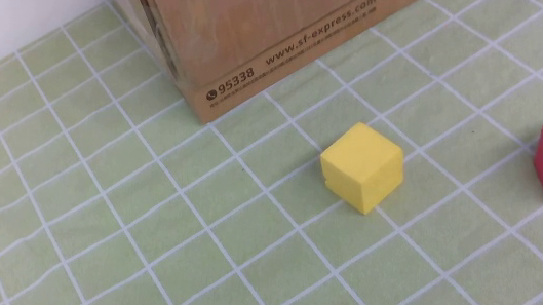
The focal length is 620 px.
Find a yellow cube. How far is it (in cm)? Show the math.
Pixel: (362, 164)
Edge pixels: (336, 193), (389, 141)
Span in pixels = sqrt((389 - 336)^2 + (193 - 141)^2) = 74 px
True span: about 4.7 cm
Distance from the camera = focal length * true span / span in pixels = 620 * 4.7 / 74 = 39.4 cm
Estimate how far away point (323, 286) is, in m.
0.383
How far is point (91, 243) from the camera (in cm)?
44.5
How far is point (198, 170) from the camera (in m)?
0.456
